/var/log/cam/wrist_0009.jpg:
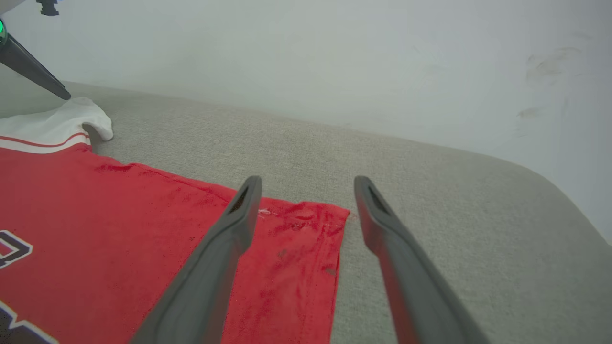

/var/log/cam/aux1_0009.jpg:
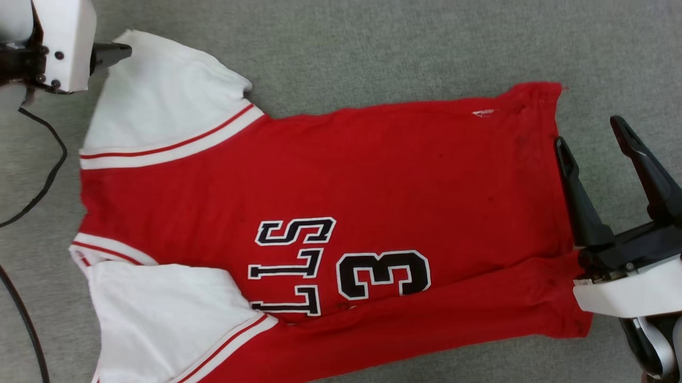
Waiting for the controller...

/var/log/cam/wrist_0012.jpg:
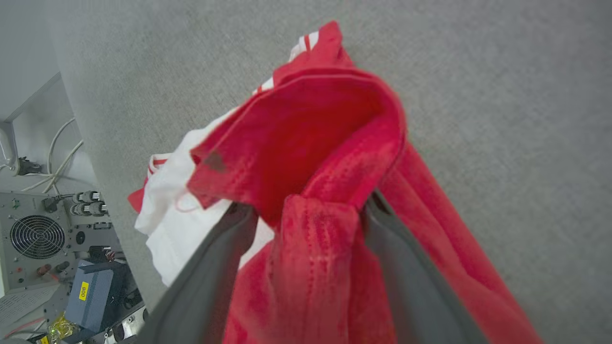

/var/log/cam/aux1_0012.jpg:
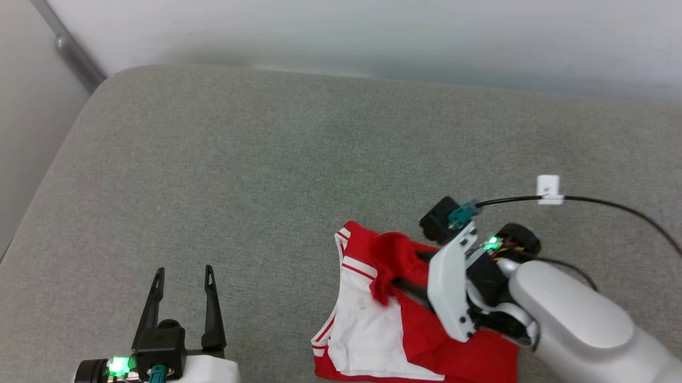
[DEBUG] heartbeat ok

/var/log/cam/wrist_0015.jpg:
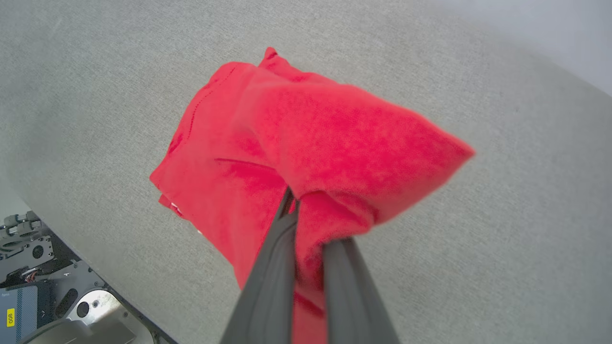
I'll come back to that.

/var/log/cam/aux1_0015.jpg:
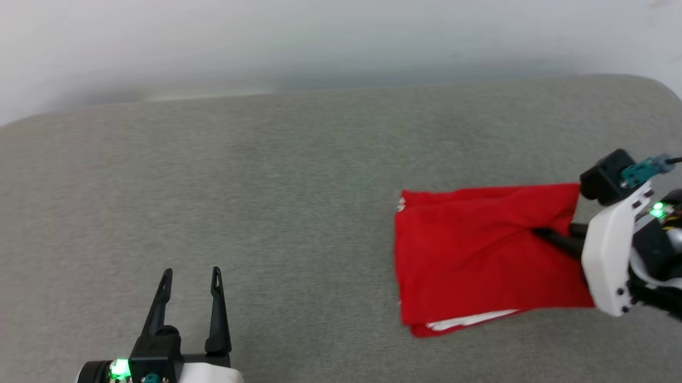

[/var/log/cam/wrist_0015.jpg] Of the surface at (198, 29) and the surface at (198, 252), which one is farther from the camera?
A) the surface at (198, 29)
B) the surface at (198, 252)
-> A) the surface at (198, 29)
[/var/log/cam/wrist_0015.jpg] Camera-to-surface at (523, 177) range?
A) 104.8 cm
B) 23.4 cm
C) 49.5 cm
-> B) 23.4 cm
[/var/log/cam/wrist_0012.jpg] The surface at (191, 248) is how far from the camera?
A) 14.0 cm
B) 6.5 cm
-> A) 14.0 cm
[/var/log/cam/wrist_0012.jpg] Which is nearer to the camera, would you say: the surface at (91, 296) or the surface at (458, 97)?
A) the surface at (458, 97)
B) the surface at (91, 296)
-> A) the surface at (458, 97)
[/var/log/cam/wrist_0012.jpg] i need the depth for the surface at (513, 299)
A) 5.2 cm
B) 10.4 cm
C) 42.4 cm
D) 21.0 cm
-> B) 10.4 cm
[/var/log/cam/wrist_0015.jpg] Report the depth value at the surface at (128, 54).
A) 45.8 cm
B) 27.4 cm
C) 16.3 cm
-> B) 27.4 cm
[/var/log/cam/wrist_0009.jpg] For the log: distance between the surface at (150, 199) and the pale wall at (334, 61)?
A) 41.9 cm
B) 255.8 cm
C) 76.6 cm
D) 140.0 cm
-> A) 41.9 cm
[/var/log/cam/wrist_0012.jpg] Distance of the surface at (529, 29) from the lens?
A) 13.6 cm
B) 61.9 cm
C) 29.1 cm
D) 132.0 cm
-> A) 13.6 cm
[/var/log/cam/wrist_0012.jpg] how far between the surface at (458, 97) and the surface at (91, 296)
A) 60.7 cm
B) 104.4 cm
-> A) 60.7 cm
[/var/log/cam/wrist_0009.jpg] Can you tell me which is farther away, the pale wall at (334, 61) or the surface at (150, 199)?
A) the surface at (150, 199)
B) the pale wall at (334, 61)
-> B) the pale wall at (334, 61)
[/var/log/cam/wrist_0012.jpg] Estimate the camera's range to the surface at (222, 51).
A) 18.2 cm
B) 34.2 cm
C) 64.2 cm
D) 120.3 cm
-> A) 18.2 cm
